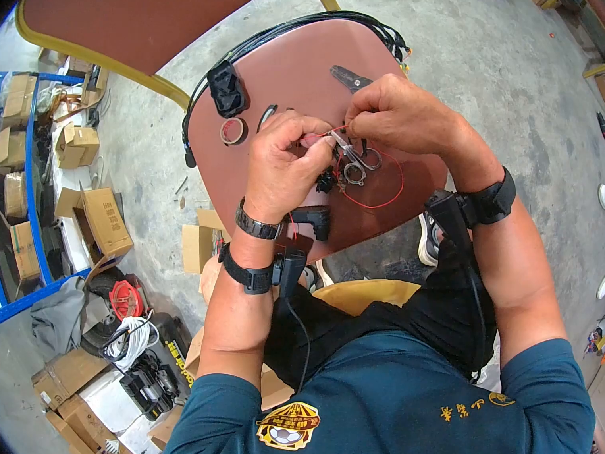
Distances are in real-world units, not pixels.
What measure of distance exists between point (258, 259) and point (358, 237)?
0.159 m

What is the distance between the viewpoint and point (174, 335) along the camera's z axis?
3.197 ft

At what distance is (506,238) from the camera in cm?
18.4

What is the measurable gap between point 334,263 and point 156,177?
900mm

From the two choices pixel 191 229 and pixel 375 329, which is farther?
pixel 191 229

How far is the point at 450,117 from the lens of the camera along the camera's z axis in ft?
0.568

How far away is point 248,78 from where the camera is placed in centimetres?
36.1

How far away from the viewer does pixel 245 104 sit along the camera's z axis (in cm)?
35.8

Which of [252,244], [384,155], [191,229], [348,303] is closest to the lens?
[252,244]

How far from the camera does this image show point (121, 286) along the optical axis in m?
1.108

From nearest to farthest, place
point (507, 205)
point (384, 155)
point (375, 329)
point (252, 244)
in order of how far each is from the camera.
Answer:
point (507, 205) < point (252, 244) < point (384, 155) < point (375, 329)

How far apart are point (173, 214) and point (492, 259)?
112.9 centimetres

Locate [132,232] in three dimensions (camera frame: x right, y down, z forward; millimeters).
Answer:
(-948, 28, 1123)

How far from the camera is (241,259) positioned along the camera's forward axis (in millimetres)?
276

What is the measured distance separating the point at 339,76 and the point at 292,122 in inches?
6.47

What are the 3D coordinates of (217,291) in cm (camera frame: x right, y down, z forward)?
(-11.2, 8.5, 30.1)

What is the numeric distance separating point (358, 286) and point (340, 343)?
7.40 inches

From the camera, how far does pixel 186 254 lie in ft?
2.833

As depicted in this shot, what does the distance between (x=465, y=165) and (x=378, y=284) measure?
43.2 centimetres

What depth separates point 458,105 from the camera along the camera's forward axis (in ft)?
2.077

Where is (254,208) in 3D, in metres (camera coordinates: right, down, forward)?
(-0.051, -0.020, 0.259)

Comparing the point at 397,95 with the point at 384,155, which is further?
the point at 384,155

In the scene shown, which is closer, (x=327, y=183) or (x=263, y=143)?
(x=263, y=143)
